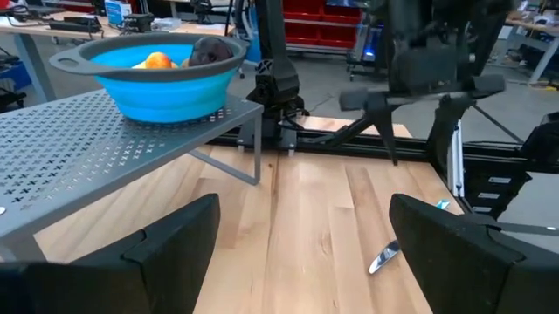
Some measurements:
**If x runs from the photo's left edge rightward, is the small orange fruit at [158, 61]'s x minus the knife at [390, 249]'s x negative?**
Yes.

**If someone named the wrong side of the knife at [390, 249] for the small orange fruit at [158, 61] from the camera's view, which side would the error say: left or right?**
Right.

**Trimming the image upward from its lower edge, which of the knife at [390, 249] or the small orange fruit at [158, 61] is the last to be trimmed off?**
The small orange fruit.

